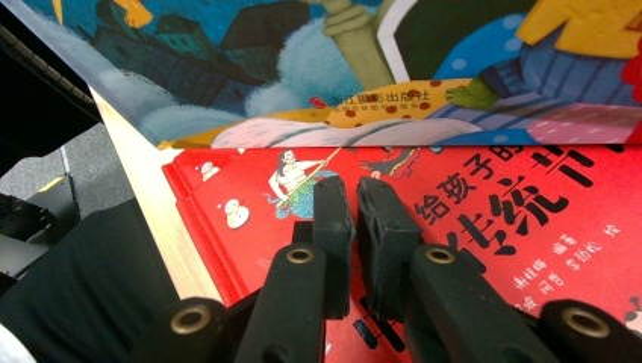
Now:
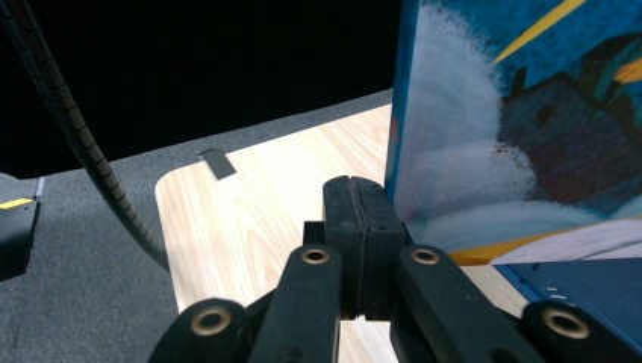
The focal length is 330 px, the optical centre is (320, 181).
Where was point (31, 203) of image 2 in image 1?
[64, 179]
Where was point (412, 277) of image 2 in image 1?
on the gripper
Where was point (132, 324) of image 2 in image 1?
hidden
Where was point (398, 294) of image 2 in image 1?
on the gripper
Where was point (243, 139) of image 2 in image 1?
hidden
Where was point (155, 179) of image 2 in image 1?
hidden
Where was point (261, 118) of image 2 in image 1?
hidden
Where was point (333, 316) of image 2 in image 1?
on the gripper
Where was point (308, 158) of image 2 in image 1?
out of view
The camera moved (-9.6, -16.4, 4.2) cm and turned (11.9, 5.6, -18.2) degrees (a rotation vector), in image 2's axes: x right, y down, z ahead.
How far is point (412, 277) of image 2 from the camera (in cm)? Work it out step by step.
Same point in image 1: it moves with the camera, so can't triangulate
Depth: about 6.4 cm
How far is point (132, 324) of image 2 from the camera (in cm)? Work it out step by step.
Same point in image 1: hidden, so can't triangulate
Depth: about 84.8 cm
